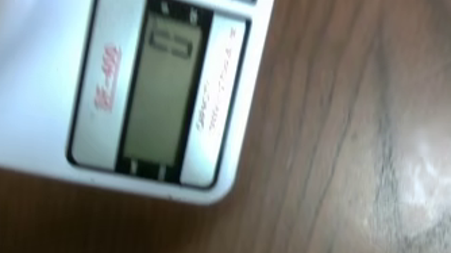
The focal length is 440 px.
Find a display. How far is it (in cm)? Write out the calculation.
Location: (168, 71)
Edge pixels: (149, 162), (176, 21)
Span in the image = √((176 − 149)² + (162 − 21)²) = 144 px
Actual span ≈ 5.3 cm
Distance = focal length × actual span / span in the image = 440 × 5.3 / 144 = 16.2 cm
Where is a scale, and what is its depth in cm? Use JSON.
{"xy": [53, 61], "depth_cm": 15.2}
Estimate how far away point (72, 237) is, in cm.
18.3
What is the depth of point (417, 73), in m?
0.192
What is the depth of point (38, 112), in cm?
15.3
